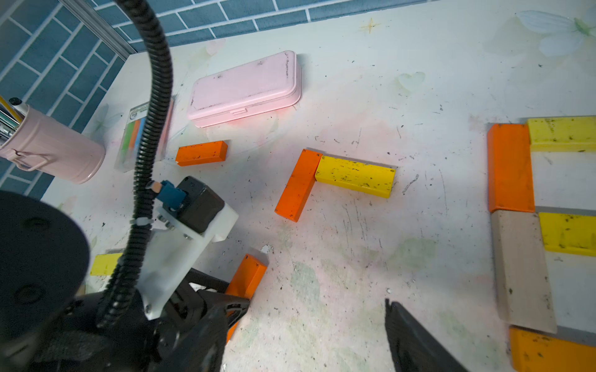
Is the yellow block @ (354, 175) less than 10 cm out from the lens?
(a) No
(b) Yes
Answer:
a
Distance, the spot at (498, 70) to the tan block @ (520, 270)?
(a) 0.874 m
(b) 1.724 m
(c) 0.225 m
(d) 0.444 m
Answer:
c
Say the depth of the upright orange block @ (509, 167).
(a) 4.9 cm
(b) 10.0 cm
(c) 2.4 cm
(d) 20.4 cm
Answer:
d
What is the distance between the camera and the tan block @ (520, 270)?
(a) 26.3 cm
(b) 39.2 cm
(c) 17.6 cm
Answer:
c
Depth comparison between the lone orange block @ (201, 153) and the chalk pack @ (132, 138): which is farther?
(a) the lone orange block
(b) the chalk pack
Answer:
b
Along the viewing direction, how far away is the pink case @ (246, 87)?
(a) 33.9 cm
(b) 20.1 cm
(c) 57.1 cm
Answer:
a
